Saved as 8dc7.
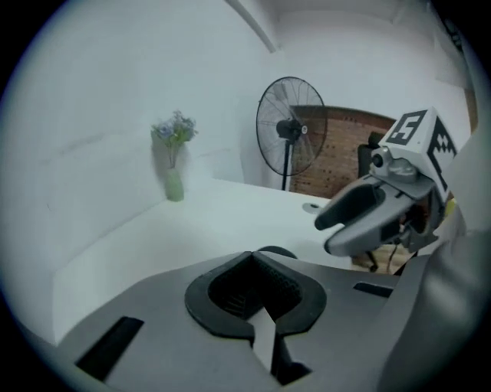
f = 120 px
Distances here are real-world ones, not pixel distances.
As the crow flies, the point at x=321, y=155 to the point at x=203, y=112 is 160.9 cm.
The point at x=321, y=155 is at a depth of 144.8 cm.
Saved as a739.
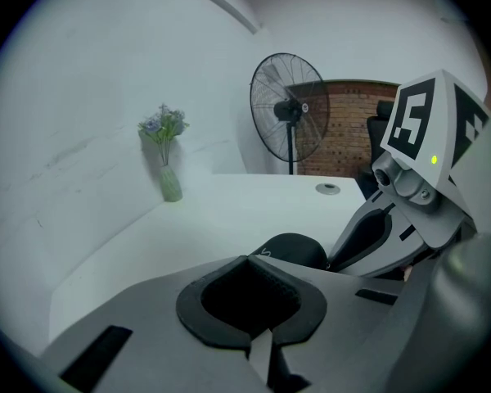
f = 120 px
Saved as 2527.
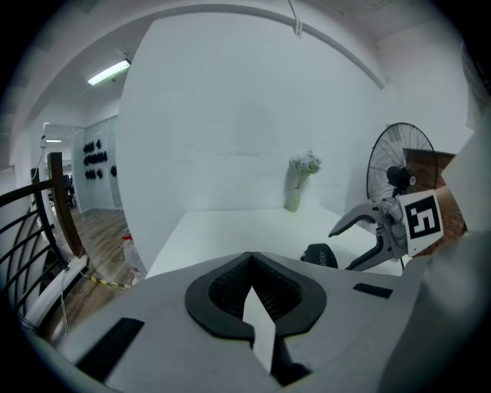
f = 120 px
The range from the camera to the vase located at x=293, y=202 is 58.0 cm.
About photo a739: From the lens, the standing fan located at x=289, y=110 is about 76.1 cm away.
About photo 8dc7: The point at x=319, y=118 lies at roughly 108.0 cm from the camera.
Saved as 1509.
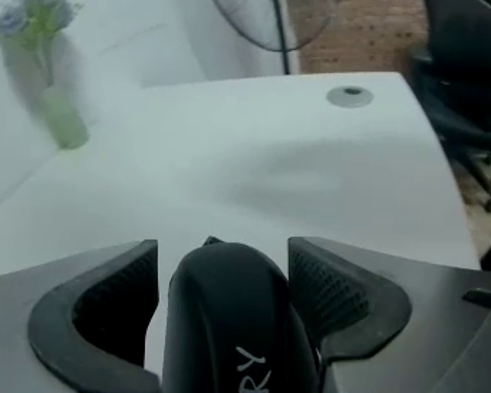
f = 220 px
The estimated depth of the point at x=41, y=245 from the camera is 20.3 cm.
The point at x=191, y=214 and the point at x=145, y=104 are 33.7 cm apart.
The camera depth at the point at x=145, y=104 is 40.9 cm.
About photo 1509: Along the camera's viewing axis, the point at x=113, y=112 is 41.3 cm out.
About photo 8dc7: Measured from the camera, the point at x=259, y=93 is 87.9 cm away.
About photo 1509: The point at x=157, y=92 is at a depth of 44.4 cm.
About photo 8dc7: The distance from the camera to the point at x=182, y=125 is 29.1 cm.
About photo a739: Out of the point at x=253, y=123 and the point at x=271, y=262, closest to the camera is the point at x=271, y=262.
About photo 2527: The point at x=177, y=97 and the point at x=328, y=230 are 91.9 cm apart.
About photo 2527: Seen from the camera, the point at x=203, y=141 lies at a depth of 49.0 cm.
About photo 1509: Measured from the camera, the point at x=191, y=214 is 20.8 cm away.
